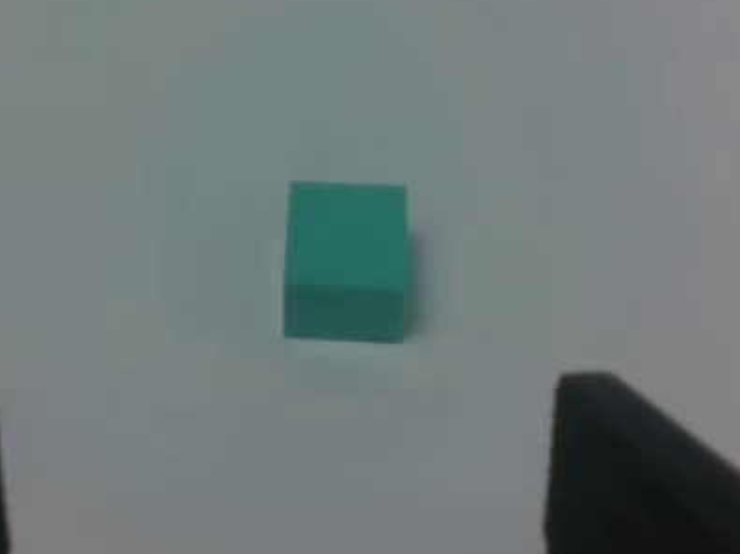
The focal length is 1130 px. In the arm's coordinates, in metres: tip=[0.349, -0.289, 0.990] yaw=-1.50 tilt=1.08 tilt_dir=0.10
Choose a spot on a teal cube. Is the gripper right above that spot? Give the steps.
Teal cube: at (346, 261)
Going straight down, the gripper lands: below the image
Error right in the image ≈ 0.032 m
Error up in the image ≈ 0.152 m
Image right, in the arm's axes = (cos(yaw), sin(yaw)) = (cos(-1.50), sin(-1.50)) = (0.071, -0.997)
Image up, in the arm's axes = (-sin(yaw), cos(yaw)) = (0.997, 0.071)
Move = error right × image right + error up × image up = 0.032 × (0.071, -0.997) + 0.152 × (0.997, 0.071) = (0.154, -0.021) m
Target = tip + move = (0.349, -0.289) + (0.154, -0.021) = (0.503, -0.310) m
Length of the move = √(0.154² + (-0.021)²) = 0.155 m
Lined up (within 0.02 m)? 0.155 ≥ 0.02, so no
